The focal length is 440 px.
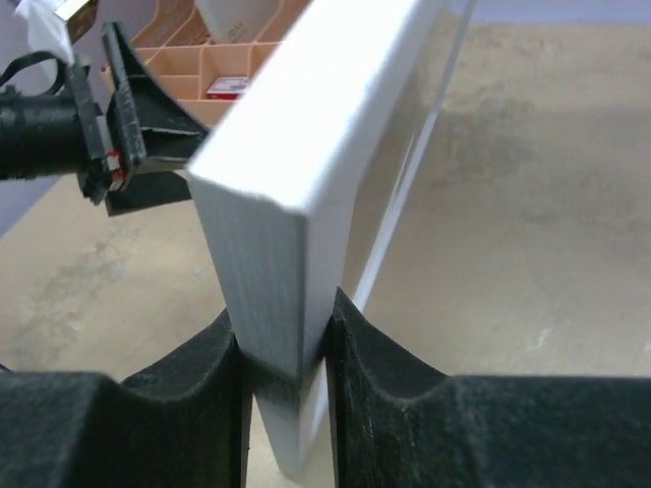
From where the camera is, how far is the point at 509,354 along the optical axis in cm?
35.4

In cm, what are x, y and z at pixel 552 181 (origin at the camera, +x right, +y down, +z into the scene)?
(22.4, -6.2, 45.2)

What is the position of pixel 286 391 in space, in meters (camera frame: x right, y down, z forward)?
(-0.010, 0.038, 0.113)

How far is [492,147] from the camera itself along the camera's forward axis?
49.8 centimetres

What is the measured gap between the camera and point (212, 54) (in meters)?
0.618

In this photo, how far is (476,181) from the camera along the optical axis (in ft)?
1.551

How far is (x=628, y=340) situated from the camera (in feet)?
1.130

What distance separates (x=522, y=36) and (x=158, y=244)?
0.555 metres

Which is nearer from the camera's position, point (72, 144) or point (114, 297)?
point (72, 144)

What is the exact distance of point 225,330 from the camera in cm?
10.2

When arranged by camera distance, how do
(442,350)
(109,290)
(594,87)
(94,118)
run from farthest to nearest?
1. (594,87)
2. (109,290)
3. (442,350)
4. (94,118)

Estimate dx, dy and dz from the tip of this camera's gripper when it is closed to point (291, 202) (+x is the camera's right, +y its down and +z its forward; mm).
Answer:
(7, -23, -90)

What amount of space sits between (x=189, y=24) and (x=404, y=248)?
0.624m

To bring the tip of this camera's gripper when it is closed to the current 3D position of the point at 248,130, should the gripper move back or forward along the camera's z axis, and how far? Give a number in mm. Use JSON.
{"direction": "back", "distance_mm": 83}

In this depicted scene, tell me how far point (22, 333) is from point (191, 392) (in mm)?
526

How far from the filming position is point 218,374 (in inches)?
3.01

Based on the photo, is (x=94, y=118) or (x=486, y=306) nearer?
(x=94, y=118)

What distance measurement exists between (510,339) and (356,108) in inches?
13.39

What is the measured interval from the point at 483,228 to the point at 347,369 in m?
0.383

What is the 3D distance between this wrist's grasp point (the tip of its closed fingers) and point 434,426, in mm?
109

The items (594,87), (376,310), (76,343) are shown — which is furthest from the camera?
(594,87)

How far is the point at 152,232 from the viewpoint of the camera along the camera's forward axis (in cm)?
52.9

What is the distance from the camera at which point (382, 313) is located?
0.398 meters

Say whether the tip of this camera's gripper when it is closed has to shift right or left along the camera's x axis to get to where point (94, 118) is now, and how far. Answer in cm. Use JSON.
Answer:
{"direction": "left", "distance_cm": 14.6}

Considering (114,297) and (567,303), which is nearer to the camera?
(567,303)

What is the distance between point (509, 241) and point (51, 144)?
0.383 metres

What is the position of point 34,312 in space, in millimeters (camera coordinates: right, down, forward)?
(-340, 80, 488)
